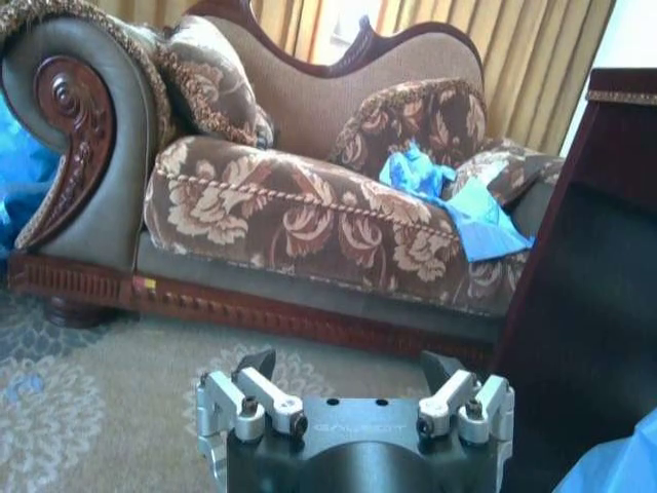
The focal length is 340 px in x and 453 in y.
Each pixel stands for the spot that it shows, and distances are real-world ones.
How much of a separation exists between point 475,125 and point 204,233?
1.447 meters

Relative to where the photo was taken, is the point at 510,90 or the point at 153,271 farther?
the point at 510,90

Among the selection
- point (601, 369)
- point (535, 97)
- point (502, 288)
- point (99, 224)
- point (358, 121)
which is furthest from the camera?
point (535, 97)

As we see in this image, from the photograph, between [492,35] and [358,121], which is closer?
[358,121]

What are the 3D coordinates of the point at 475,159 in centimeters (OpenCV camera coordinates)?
(66.4, -31.7, 156.2)

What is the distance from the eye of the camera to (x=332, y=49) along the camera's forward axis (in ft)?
7.421

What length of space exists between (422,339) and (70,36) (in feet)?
3.803

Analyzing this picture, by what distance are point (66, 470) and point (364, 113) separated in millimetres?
1361

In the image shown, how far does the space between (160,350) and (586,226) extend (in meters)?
1.071

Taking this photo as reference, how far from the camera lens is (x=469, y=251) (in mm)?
1044

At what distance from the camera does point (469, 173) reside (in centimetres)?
147.6

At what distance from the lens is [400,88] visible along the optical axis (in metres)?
1.617

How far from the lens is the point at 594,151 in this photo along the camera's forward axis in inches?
25.91

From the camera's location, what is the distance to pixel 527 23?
2572 mm

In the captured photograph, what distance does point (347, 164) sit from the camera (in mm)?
1501

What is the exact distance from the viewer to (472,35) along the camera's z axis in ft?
8.245

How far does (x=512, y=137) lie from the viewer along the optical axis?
2.868 m

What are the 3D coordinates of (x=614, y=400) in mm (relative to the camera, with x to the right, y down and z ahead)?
(504, 203, 596)

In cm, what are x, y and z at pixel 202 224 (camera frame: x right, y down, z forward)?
(-32.4, -4.7, 82.2)

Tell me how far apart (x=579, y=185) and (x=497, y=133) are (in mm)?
2382

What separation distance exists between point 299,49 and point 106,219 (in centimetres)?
170.6

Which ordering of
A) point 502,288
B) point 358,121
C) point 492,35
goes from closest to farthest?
1. point 502,288
2. point 358,121
3. point 492,35

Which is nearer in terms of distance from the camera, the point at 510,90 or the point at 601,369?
the point at 601,369
